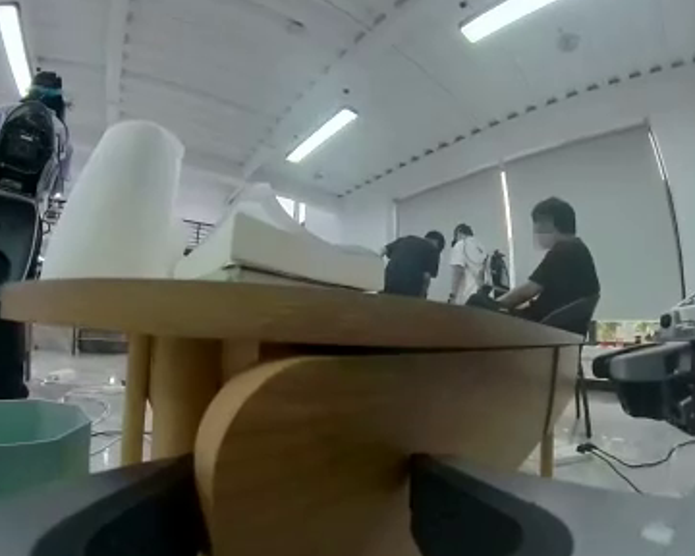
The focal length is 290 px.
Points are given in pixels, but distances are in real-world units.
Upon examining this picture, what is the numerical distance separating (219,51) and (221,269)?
3.109 m

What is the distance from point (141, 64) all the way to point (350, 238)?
3.995 meters

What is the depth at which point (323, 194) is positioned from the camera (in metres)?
5.267

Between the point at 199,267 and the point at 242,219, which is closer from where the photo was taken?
the point at 242,219

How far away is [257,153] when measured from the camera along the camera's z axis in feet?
12.716

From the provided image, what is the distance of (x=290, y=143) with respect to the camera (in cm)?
380.6

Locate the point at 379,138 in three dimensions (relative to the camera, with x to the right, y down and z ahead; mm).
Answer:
(443, -1844, 3751)

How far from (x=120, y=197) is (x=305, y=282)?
0.173 m

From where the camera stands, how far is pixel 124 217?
0.134 m

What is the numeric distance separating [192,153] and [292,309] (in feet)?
15.188

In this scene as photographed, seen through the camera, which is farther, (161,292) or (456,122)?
(456,122)

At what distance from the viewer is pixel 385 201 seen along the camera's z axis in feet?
15.629

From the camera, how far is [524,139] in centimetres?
317.2

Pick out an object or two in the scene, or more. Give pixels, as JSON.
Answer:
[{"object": "pale green bin", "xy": [14, 443]}, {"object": "rounded wooden panel", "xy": [309, 483]}]

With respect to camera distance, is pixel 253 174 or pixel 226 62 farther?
pixel 253 174

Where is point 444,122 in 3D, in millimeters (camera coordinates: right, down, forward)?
(1205, -1894, 3385)

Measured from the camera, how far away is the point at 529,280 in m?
1.415

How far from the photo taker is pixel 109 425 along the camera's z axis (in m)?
0.837
